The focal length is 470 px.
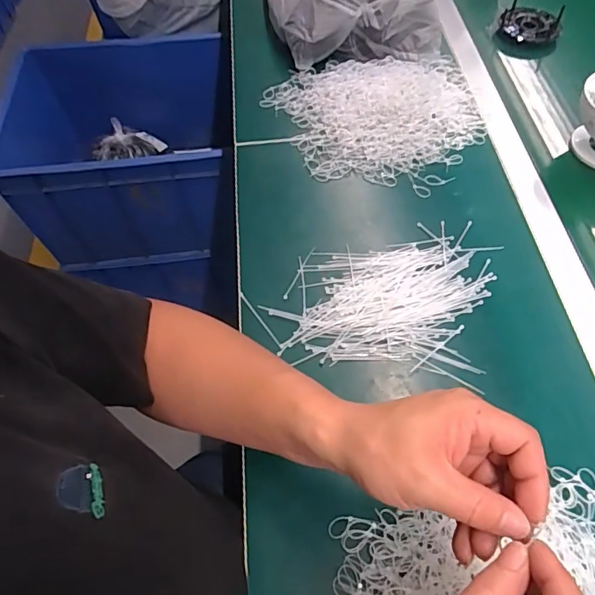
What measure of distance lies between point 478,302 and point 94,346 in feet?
1.203

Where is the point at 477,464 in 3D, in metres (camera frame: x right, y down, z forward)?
(0.115, 0.106, 0.279)

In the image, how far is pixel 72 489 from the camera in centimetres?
24.4

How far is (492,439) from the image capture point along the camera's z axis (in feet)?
0.821

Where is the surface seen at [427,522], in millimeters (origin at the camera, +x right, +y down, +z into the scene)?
(107, 184, 361)

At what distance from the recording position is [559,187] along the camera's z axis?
636mm

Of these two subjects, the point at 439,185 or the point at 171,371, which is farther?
the point at 439,185

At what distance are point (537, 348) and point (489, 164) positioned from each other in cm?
26.8

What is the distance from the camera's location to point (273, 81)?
28.50 inches

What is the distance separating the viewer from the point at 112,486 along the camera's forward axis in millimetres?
270

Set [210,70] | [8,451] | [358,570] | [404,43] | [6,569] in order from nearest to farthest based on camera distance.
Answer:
[6,569] < [8,451] < [358,570] < [404,43] < [210,70]

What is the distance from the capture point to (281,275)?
0.527m

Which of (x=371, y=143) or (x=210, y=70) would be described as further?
(x=210, y=70)

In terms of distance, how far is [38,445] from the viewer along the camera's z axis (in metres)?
0.240

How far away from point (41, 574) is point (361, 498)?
247 mm

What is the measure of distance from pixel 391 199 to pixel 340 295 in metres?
0.160

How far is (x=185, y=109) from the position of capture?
4.231 ft

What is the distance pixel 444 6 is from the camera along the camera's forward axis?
928 mm

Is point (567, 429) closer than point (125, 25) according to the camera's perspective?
Yes

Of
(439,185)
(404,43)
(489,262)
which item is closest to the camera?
(489,262)

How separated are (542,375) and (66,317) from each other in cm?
41.8

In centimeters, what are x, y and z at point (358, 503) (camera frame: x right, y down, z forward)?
(5.4, 17.7, 38.4)

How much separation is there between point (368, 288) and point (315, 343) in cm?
8.4
